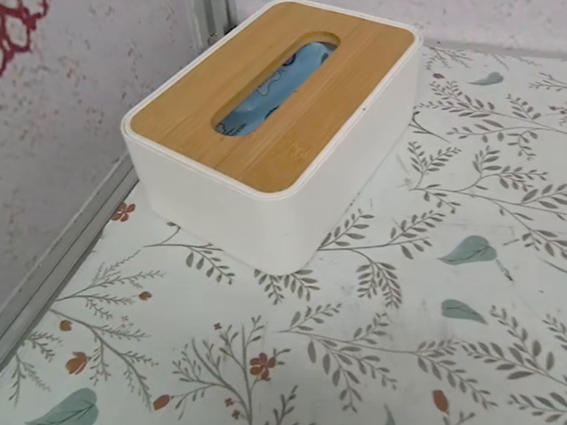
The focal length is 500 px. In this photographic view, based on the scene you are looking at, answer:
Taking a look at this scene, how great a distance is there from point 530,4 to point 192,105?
30.0cm

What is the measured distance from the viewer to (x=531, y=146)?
1.066 feet

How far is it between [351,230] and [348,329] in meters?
0.062

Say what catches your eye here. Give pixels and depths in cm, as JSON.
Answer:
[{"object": "white box", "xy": [272, 122], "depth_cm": 27.8}]

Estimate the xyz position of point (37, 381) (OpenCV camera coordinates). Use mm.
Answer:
(-124, 80, 260)

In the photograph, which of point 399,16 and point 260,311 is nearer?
point 260,311

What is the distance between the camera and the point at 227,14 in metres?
0.508

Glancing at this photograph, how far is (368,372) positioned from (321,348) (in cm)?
2.5

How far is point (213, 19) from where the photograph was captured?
0.502 meters

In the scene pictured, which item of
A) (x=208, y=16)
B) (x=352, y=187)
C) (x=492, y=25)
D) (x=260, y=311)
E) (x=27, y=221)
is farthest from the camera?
(x=208, y=16)

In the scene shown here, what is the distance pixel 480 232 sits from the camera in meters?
0.285

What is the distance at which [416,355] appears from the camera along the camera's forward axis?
0.243m

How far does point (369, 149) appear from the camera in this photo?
0.301m

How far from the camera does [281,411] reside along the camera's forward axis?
23.3 cm

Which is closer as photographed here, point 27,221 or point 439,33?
point 27,221

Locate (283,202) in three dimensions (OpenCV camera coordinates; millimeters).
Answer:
(0, -5, 242)

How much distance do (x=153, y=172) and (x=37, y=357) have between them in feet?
0.358

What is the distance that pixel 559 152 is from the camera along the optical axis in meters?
0.318
